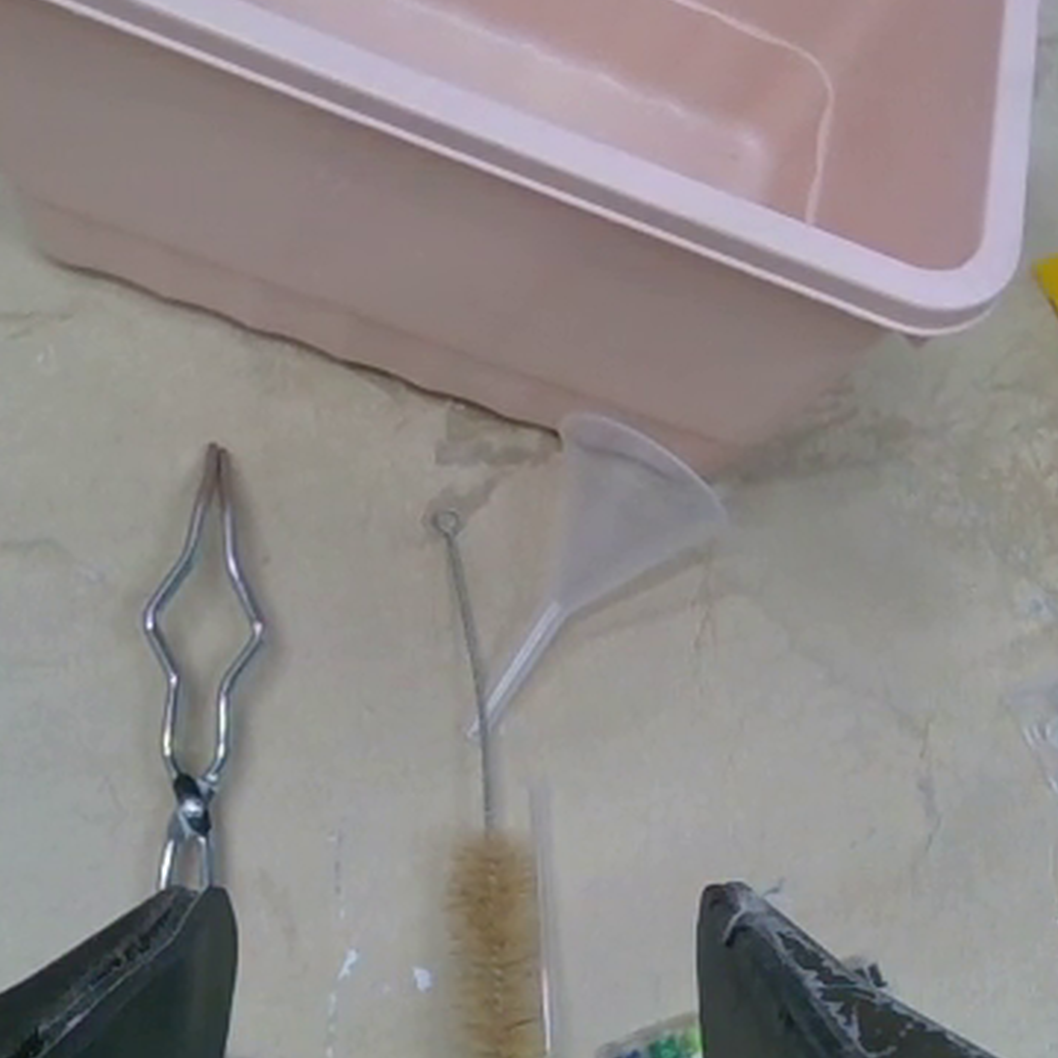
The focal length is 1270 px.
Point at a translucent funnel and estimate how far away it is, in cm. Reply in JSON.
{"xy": [642, 512], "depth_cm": 43.0}
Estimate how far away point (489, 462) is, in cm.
42.6
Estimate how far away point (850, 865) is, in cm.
41.7
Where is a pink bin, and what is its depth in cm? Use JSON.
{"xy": [574, 195], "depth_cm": 29.7}
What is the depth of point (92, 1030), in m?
0.099
